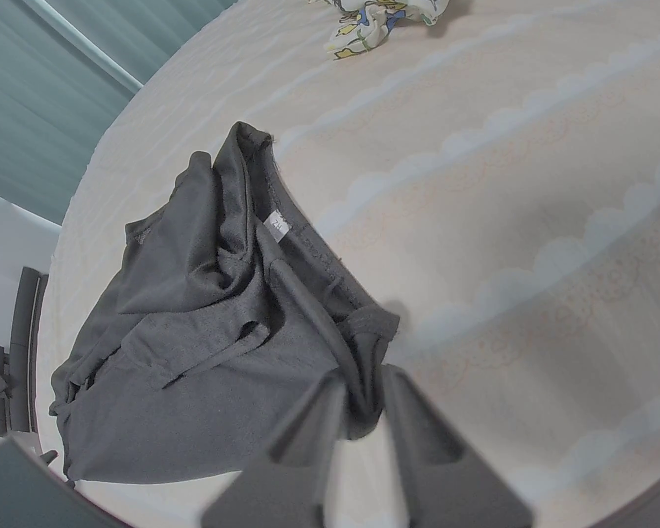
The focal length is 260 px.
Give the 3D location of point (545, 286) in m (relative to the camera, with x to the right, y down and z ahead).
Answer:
(0.085, 0.011, 0.081)

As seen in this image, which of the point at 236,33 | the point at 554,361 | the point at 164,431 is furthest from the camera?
the point at 236,33

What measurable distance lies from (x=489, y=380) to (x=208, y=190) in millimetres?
191

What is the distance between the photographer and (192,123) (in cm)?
29.1

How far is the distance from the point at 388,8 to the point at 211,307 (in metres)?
0.258

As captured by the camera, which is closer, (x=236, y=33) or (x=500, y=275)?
(x=500, y=275)

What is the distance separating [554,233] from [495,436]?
8.5 centimetres

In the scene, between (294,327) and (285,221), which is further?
(285,221)

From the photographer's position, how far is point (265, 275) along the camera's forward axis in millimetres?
134

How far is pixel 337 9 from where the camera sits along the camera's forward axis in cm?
22.9

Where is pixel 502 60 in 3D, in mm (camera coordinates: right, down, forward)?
(110, -131, 111)

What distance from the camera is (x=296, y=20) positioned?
268 millimetres

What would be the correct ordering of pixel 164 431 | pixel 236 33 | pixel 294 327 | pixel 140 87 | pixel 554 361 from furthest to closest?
pixel 140 87, pixel 236 33, pixel 164 431, pixel 294 327, pixel 554 361

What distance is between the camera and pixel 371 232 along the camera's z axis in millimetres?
125

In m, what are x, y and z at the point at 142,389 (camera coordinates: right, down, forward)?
(-0.144, 0.098, 0.164)

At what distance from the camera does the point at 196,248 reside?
14.5cm

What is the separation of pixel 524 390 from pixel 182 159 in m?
0.353

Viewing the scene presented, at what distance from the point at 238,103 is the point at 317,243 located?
0.213 meters

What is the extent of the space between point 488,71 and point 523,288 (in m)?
0.137

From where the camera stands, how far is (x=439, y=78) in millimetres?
131

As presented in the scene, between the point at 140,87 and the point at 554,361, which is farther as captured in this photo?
the point at 140,87

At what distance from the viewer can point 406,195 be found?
0.121m

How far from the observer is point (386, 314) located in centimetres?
10.5
